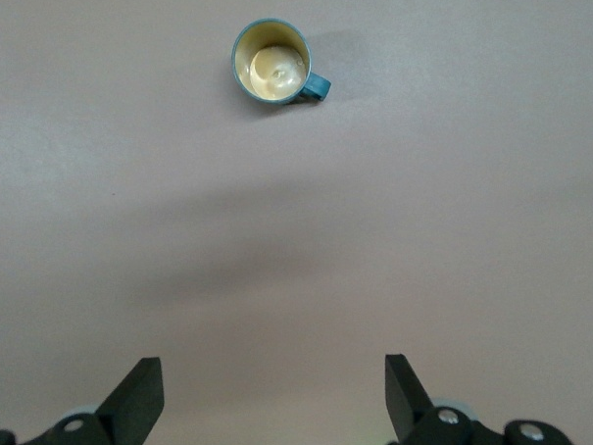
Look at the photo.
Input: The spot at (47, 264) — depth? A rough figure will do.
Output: 552 millimetres.
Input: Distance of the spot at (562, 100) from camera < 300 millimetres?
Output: No.
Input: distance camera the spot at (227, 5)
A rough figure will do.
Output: 465 millimetres.
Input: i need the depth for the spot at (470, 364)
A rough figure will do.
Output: 563 millimetres.
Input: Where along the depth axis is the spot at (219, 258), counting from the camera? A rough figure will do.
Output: 540 millimetres.
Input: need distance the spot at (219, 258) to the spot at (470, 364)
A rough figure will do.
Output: 407 millimetres.
